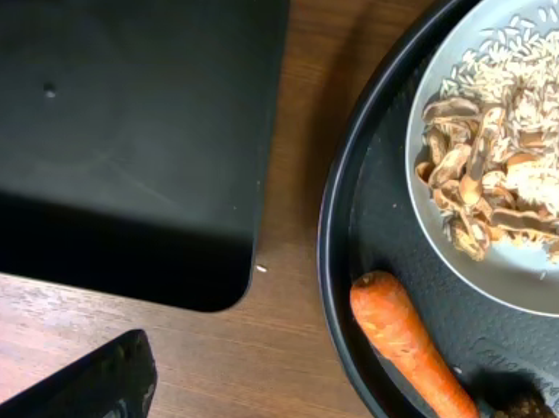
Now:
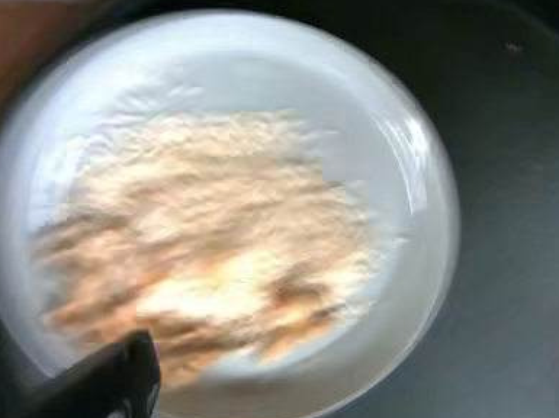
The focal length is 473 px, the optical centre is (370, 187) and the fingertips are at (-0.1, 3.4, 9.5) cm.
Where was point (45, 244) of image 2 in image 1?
[442, 108]
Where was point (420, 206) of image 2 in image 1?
out of view
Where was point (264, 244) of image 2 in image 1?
out of view
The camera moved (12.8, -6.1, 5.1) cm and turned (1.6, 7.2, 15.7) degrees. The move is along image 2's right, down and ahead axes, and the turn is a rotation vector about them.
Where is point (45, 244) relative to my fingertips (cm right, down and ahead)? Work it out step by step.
Match in image 1: (442, 108)
Lens distortion: small
Corrected for the turn = (442, 108) rotated by (-1.6, -7.2, -15.7) degrees = (361, 114)
Disparity in x = 361 − 45 = 316 px
Pixels from centre = 361 − 370 = -9 px
Depth = (focal length × move right − pixels from centre × move ahead) ÷ disparity = (473 × 12.8 − (-9) × 5.1) ÷ 316 = (6054.4 − (-45.9)) ÷ 316 = 6100.3 ÷ 316 = 19.3 cm
Right of the camera ≈ -13.4 cm
Down from the camera ≈ 2.4 cm
From the fingertips = (right, down, depth) − fingertips = (-13.4, 2.4, 19.3) − (-0.1, 3.4, 9.5) = (-13.3, -1.0, 9.8) cm
Between the fingers? no
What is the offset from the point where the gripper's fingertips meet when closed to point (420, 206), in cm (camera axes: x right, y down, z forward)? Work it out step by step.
Match in image 1: out of view, so can't triangulate
Depth ≈ 22.2 cm
Right of the camera = (x − centre x) × depth ÷ focal length = (420 − 370) × 22.2 ÷ 473 = 2.3 cm
Down from the camera = (y − centre y) × depth ÷ focal length = (206 − 187) × 22.2 ÷ 473 = 0.9 cm
From the fingertips = (right, down, depth) − fingertips = (2.3, 0.9, 22.2) − (-0.1, 3.4, 9.5) = (2.4, -2.5, 12.7) cm
Between the fingers? no
